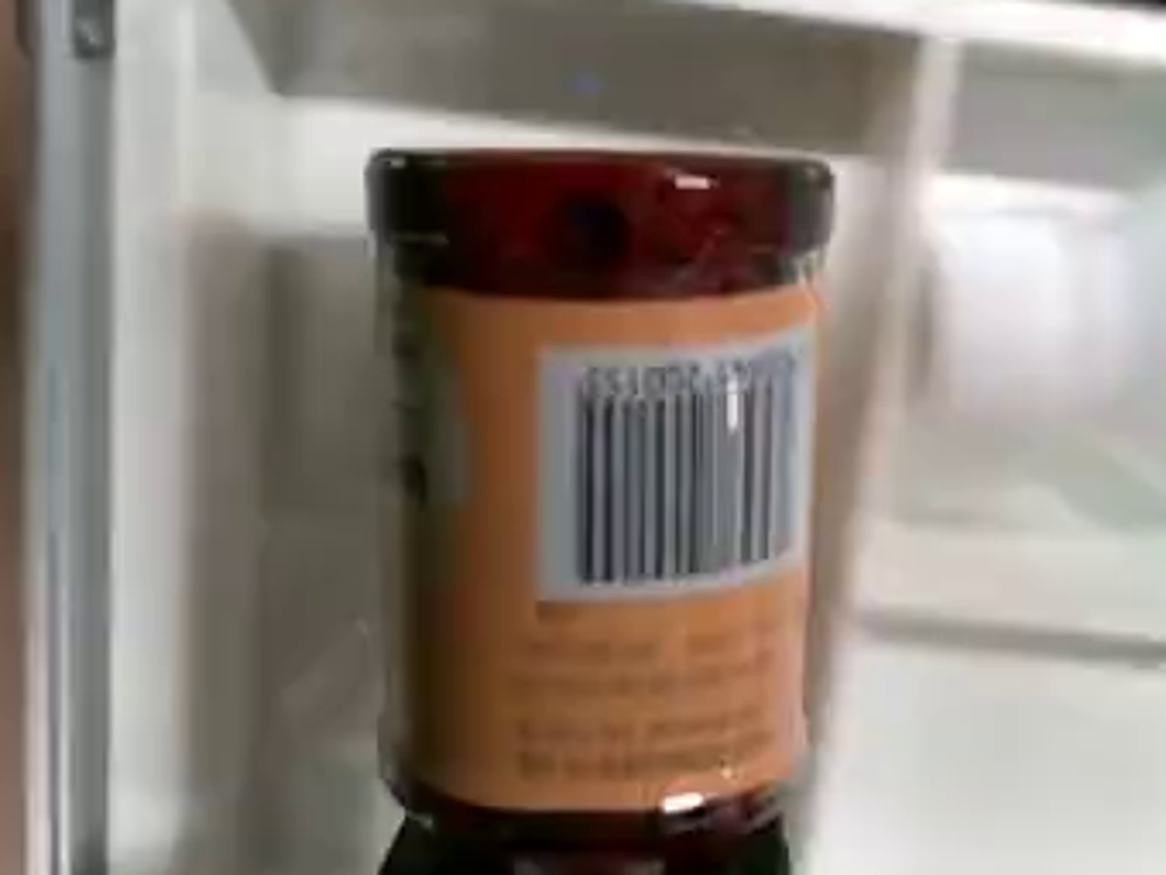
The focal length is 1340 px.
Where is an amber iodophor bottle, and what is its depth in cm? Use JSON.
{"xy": [601, 317], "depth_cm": 11.0}
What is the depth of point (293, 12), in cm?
15.4
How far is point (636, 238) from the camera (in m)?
0.108
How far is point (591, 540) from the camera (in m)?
0.114
